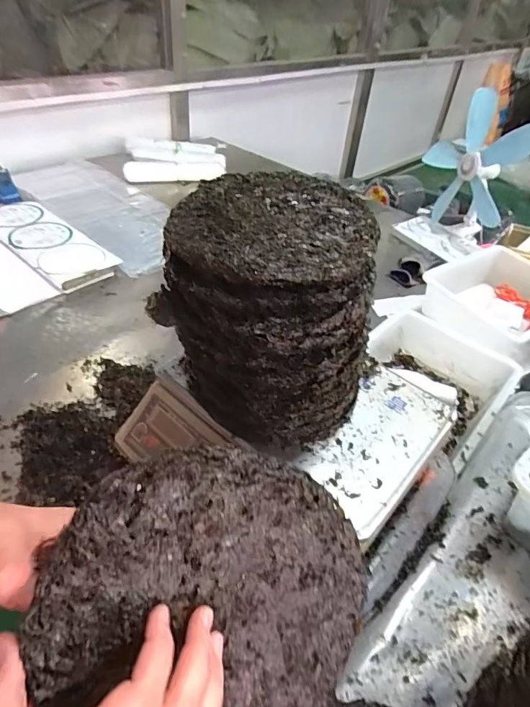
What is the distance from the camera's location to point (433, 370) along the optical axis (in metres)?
1.005

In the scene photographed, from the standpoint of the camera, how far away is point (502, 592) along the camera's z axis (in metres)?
0.505

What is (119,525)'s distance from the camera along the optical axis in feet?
0.856

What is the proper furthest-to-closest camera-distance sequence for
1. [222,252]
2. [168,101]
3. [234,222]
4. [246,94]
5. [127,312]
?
[246,94] → [168,101] → [127,312] → [234,222] → [222,252]

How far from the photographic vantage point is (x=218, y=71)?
2295 mm

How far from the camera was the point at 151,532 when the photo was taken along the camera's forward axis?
0.874ft

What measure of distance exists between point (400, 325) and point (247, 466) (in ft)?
2.703

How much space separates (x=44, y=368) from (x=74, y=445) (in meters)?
0.260

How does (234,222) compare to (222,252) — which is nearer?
(222,252)

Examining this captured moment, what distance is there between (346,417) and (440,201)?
4.113 ft

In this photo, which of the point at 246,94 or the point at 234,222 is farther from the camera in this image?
the point at 246,94

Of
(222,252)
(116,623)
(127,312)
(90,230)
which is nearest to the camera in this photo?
(116,623)

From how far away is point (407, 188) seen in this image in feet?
8.421

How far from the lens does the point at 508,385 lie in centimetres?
84.0

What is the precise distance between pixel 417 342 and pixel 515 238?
2.192ft

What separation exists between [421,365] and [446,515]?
48.3 centimetres

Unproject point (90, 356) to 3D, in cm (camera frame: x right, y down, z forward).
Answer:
(-37.4, 0.5, 93.9)

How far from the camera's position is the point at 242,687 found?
27.9 centimetres

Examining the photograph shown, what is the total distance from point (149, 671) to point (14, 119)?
191.7 centimetres

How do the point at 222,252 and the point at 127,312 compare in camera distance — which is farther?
the point at 127,312

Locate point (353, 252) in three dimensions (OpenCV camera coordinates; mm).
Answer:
(84, -97, 418)

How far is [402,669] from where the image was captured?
44.4cm

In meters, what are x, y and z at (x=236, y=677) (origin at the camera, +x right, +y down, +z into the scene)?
(-0.018, 0.206, 0.278)
